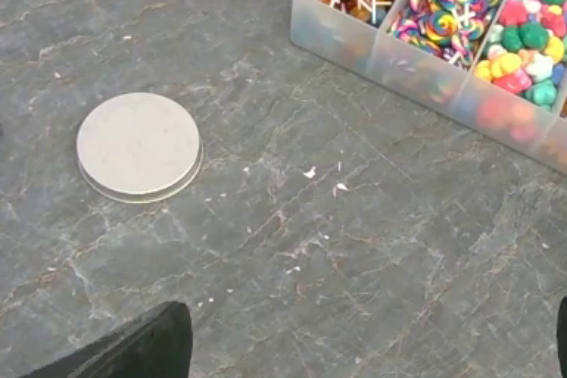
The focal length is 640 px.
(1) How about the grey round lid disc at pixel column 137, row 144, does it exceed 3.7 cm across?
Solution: Yep
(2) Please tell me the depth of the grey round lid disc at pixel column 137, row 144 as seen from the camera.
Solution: Looks like 440 mm.
